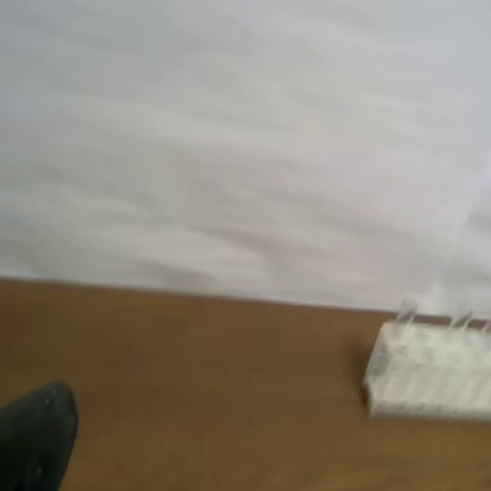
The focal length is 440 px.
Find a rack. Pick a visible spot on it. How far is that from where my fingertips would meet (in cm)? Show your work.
Where the fingertips would meet: at (288, 410), depth ≈ 9.6 cm
Rack: at (454, 371), depth ≈ 46.6 cm
Forward = object depth - fingertip depth = 46.6 - 9.6 = 37.0 cm
Right of the fingertips ≈ 17.7 cm
Down from the fingertips ≈ 9.6 cm
Distance = √(forward² + right² + down²) = √(37.0² + 17.7² + 9.6²) = 42.1 cm
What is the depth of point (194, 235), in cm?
58.0
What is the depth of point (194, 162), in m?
0.53
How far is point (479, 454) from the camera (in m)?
0.47
